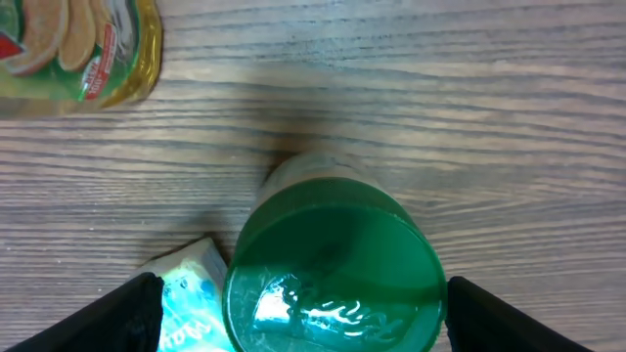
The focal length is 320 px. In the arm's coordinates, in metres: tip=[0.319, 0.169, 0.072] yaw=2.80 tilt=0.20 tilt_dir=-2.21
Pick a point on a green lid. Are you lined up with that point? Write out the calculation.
Green lid: at (333, 269)
Going straight down, the gripper lands at: (309, 290)
Error right in the picture ≈ 0.006 m
Error up in the picture ≈ 0.013 m
Picture right, in the arm's axes = (cos(yaw), sin(yaw)) = (cos(2.80), sin(2.80)) = (-0.942, 0.335)
Picture up, in the arm's axes = (-sin(yaw), cos(yaw)) = (-0.335, -0.942)
Move = error right × picture right + error up × picture up = 0.006 × (-0.942, 0.335) + 0.013 × (-0.335, -0.942) = (-0.010, -0.010) m
Target = tip + move = (0.319, 0.169) + (-0.010, -0.010) = (0.309, 0.159) m
Distance to move = √((-0.010)² + (-0.010)²) = 0.014 m
Lined up (within 0.02 m)? 0.014 < 0.02, so yes
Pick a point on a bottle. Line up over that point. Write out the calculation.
Bottle: at (79, 49)
Going straight down, the gripper lands at: (309, 290)
Error right in the picture ≈ -0.071 m
Error up in the picture ≈ 0.071 m
Picture right, in the arm's axes = (cos(yaw), sin(yaw)) = (cos(2.80), sin(2.80)) = (-0.942, 0.335)
Picture up, in the arm's axes = (-sin(yaw), cos(yaw)) = (-0.335, -0.942)
Move = error right × picture right + error up × picture up = -0.071 × (-0.942, 0.335) + 0.071 × (-0.335, -0.942) = (0.043, -0.091) m
Target = tip + move = (0.319, 0.169) + (0.043, -0.091) = (0.362, 0.078) m
Distance to move = √(0.043² + (-0.091)²) = 0.101 m
Lined up before moving (within 0.02 m)? 0.101 ≥ 0.02, so no
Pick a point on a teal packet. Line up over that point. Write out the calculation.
Teal packet: at (191, 292)
Going straight down, the gripper lands at: (309, 290)
Error right in the picture ≈ -0.053 m
Error up in the picture ≈ -0.034 m
Picture right, in the arm's axes = (cos(yaw), sin(yaw)) = (cos(2.80), sin(2.80)) = (-0.942, 0.335)
Picture up, in the arm's axes = (-sin(yaw), cos(yaw)) = (-0.335, -0.942)
Move = error right × picture right + error up × picture up = -0.053 × (-0.942, 0.335) + (-0.034) × (-0.335, -0.942) = (0.061, 0.014) m
Target = tip + move = (0.319, 0.169) + (0.061, 0.014) = (0.380, 0.183) m
Distance to move = √(0.061² + 0.014²) = 0.063 m
Lined up before moving (within 0.02 m)? 0.063 ≥ 0.02, so no
